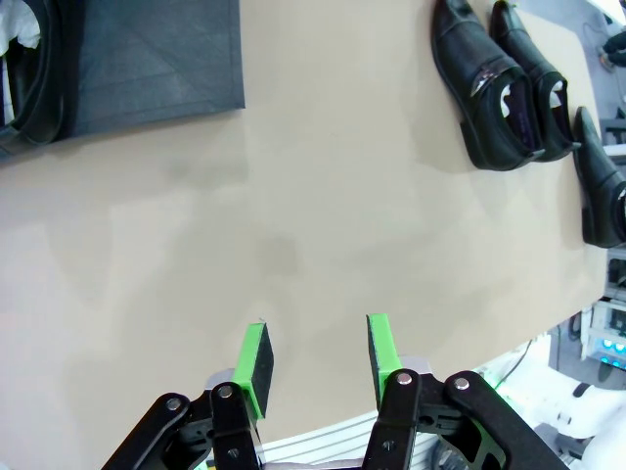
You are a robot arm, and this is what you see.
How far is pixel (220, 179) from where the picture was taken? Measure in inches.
14.2 in.

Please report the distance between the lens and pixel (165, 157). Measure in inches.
13.4 in.

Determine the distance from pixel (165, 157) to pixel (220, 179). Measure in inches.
2.5 in.

